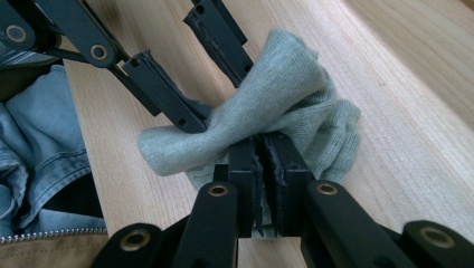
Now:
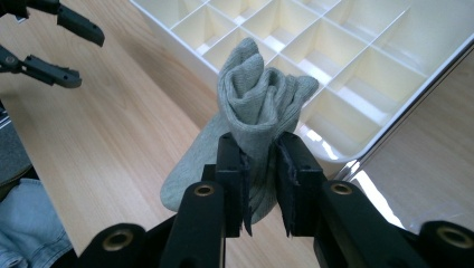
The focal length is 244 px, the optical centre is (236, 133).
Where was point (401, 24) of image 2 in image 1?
out of view
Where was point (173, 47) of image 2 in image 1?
out of view
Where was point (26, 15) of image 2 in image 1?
out of view
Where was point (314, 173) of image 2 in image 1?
on the gripper
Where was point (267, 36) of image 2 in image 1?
out of view
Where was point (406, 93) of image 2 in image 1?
out of view
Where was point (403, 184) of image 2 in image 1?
out of view
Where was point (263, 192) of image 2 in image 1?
moved
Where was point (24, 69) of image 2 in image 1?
moved
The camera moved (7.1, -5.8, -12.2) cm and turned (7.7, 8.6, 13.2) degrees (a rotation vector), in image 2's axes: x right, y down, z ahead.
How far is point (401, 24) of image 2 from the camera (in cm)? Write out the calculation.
Same point in image 1: out of view, so can't triangulate
Depth by eye ≈ 25.4 cm
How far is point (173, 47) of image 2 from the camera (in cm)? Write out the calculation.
Same point in image 1: out of view, so can't triangulate
Depth by eye ≈ 27.1 cm
